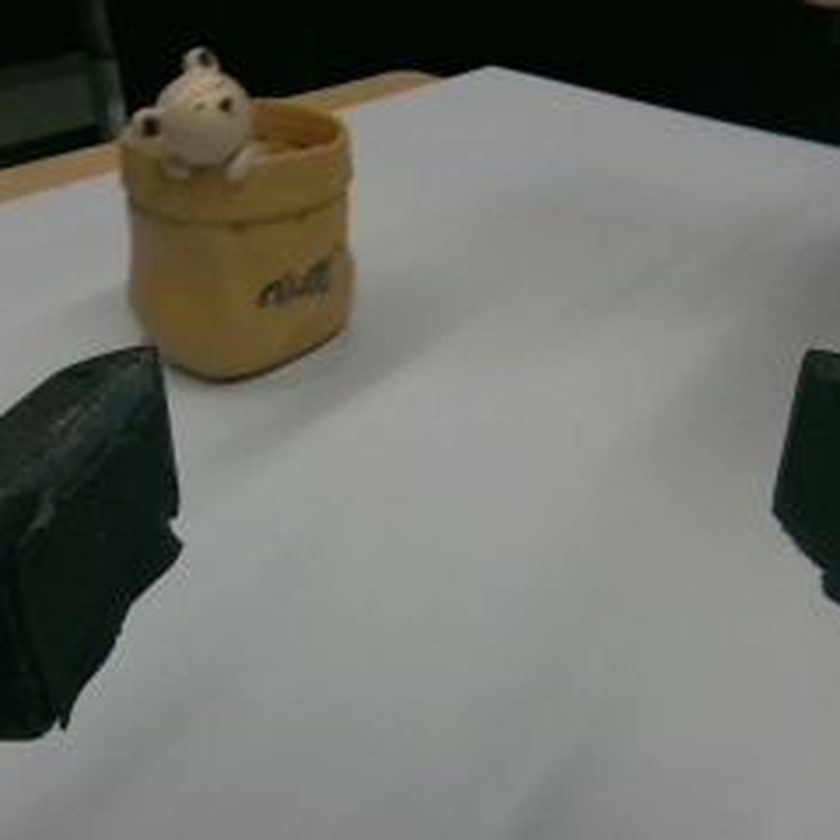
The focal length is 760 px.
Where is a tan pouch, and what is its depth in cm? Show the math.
Pixel: (243, 264)
Endpoints: (134, 246), (343, 231)
Span in the image = sqrt((343 - 134)^2 + (246 - 231)^2) = 210 px
Actual span: about 7.1 cm
Distance = focal length * actual span / span in the image = 760 * 7.1 / 210 = 25.7 cm
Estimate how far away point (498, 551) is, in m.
0.22
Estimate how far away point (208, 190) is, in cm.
23.2
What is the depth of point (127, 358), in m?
0.09
